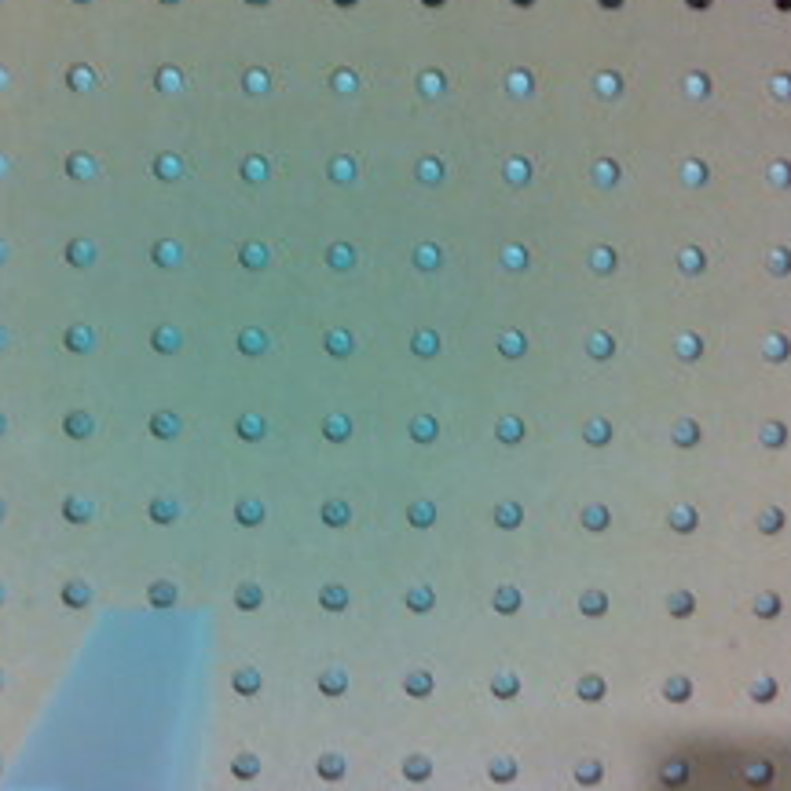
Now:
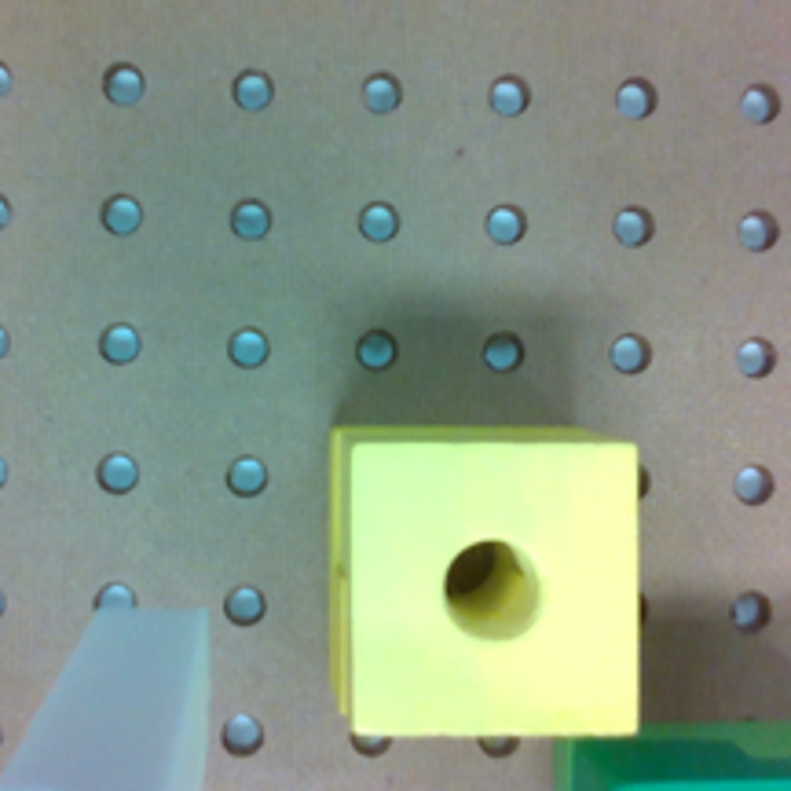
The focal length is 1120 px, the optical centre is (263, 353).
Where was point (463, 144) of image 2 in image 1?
[736, 639]
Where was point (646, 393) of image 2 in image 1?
out of view
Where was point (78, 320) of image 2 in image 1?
[478, 756]
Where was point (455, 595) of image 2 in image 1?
out of view
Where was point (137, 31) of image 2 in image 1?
[516, 567]
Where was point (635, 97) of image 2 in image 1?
out of view
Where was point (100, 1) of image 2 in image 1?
[492, 548]
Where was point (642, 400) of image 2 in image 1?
out of view
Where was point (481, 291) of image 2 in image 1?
[748, 735]
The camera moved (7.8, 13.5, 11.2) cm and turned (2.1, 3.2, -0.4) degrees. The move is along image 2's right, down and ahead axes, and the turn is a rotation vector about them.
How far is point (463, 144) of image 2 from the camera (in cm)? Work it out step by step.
In image 1: (736, 639)
Lens distortion: small
Corrected for the turn = (736, 639) rotated by (-2.1, -3.2, 0.4) degrees = (666, 680)
Parallax in y = 680 - 144 = 536 px
Pixels from centre = 680 - 353 = 327 px
Depth = (focal length · move down - pixels from centre · move ahead) / parallax = (1120 · 13.5 - 327 · 11.2) / 536 = (15120 - 3662.4) / 536 = 11457.6 / 536 = 21.4 cm
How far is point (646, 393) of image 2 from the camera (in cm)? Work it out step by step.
In image 1: out of view, so can't triangulate
Depth ≈ 21.8 cm
